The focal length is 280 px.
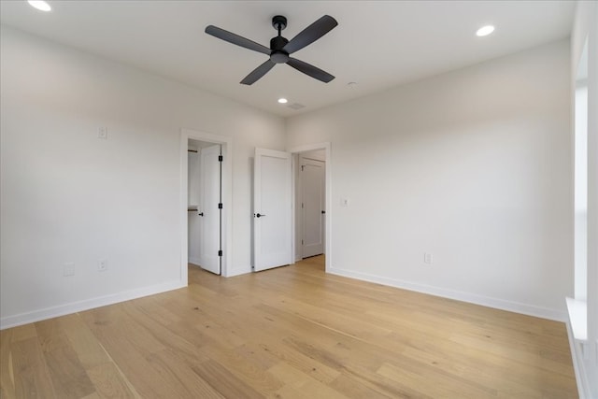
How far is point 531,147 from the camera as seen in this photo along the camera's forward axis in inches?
112

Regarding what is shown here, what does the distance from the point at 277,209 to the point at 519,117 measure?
3.57m

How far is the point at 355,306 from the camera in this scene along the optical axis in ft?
10.3

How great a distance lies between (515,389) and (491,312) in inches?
54.0

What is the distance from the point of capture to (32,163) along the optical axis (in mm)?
2689

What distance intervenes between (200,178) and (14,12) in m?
2.97

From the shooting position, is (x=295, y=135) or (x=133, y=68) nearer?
(x=133, y=68)

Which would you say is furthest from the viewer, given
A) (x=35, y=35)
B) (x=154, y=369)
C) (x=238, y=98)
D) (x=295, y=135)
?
(x=295, y=135)

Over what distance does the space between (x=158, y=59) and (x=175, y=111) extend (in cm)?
72

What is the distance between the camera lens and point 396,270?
3.83 metres

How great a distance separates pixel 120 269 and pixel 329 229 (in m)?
2.95

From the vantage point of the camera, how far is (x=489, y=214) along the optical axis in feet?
10.2

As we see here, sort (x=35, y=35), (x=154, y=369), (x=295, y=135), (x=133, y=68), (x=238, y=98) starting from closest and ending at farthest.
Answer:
1. (x=154, y=369)
2. (x=35, y=35)
3. (x=133, y=68)
4. (x=238, y=98)
5. (x=295, y=135)

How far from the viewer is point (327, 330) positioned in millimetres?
2531

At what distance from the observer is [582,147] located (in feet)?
7.32

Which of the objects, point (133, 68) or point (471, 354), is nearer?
point (471, 354)

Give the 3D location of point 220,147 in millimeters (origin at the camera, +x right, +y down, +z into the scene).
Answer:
(-1256, -843, 4445)

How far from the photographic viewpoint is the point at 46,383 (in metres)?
1.79

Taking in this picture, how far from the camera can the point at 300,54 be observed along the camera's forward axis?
120 inches

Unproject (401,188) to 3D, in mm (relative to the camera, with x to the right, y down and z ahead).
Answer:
(1406, -154, 3795)

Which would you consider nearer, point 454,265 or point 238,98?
point 454,265

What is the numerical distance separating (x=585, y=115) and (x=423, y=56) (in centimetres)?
153

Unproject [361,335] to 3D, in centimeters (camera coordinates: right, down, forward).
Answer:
(55, 120, 242)
